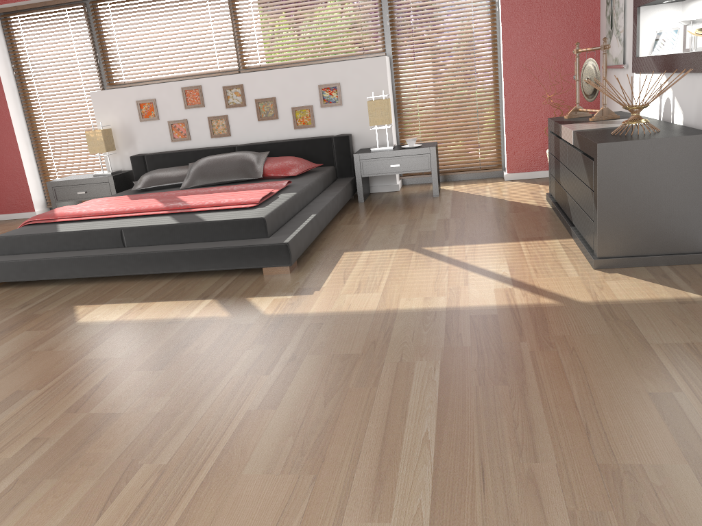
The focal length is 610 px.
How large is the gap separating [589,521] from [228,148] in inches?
192

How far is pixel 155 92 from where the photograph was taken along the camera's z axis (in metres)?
5.79

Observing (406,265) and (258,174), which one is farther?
(258,174)

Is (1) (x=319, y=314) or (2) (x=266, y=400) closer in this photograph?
(2) (x=266, y=400)

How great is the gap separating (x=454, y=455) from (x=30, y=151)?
20.7 feet

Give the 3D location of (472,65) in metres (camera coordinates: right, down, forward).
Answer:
(1.10, -1.79, 5.49)

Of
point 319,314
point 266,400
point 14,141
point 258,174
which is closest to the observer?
point 266,400

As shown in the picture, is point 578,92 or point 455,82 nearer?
point 578,92

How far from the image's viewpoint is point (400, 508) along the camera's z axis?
1465 mm

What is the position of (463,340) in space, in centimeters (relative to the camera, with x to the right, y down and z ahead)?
(43, 30, 234)

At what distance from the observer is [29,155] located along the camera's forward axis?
21.2 feet

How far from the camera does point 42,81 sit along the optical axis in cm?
625

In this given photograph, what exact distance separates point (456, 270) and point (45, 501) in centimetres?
215

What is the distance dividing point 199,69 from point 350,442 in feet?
16.5

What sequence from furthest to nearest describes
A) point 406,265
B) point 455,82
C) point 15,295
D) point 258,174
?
point 455,82
point 258,174
point 15,295
point 406,265

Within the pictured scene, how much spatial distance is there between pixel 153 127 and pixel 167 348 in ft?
12.7

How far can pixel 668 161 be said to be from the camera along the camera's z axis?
9.14 ft

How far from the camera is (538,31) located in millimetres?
5166

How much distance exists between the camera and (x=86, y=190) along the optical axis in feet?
18.8

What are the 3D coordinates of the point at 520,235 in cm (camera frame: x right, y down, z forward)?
(103, -16, 370)

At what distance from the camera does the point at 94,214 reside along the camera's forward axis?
4.10m

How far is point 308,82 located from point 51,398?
3973 mm

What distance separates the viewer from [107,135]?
5.76 metres
